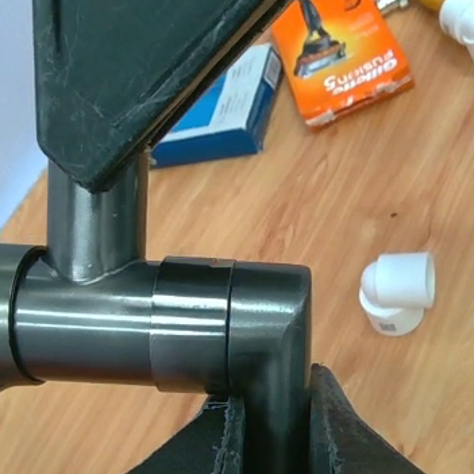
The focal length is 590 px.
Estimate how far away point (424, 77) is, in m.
0.501
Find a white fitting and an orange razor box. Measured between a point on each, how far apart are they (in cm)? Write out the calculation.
White fitting: pixel (399, 277), depth ~ 34.8 cm
Orange razor box: pixel (339, 50), depth ~ 52.7 cm
Gap in the image plane ~ 21.6 cm
Depth gap = 52.7 - 34.8 = 17.9 cm
Distance = sqrt(gap in the image plane**2 + depth gap**2) = sqrt(21.6**2 + 17.9**2) = 28.1 cm
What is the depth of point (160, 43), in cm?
9.6
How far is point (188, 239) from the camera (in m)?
0.512
